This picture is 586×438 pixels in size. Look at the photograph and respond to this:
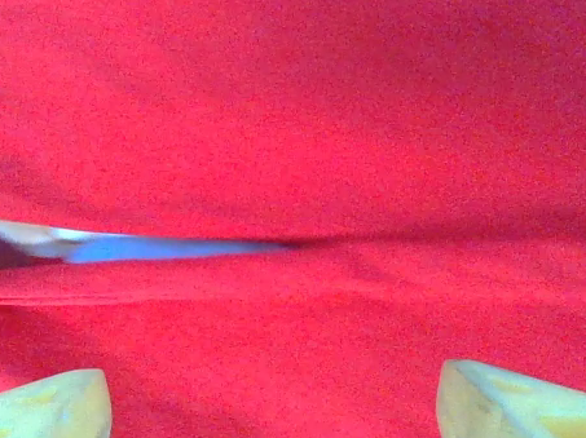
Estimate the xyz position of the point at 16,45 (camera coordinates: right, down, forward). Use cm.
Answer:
(-12.6, -7.9, 21.7)

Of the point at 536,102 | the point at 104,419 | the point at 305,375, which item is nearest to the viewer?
the point at 104,419

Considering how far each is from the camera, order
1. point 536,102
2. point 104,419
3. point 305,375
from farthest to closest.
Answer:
point 305,375 → point 536,102 → point 104,419

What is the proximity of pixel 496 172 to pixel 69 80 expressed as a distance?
0.578 feet

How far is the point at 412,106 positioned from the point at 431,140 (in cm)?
1.4

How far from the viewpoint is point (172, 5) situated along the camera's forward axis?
0.199m

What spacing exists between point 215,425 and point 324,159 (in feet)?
0.376

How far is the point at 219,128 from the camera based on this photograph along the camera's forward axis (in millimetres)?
196

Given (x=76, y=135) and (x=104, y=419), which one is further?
(x=76, y=135)

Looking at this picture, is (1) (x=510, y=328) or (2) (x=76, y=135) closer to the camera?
(1) (x=510, y=328)

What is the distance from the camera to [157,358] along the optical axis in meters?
0.206

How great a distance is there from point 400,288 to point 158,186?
0.102 m

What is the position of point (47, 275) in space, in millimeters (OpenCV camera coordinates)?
(-103, 24, 207)

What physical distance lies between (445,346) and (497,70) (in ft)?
0.324

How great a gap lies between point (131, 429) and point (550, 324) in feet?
0.542

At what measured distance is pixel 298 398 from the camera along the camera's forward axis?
7.75 inches

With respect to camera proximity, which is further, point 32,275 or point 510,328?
point 32,275

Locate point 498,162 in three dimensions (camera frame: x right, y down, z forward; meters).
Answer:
(0.070, -0.020, 0.176)

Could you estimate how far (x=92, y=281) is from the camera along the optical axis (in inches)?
8.00

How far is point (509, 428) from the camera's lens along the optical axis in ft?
0.232

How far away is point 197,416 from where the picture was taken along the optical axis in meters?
0.205

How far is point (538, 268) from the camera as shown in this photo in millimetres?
176

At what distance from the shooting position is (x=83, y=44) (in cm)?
20.9
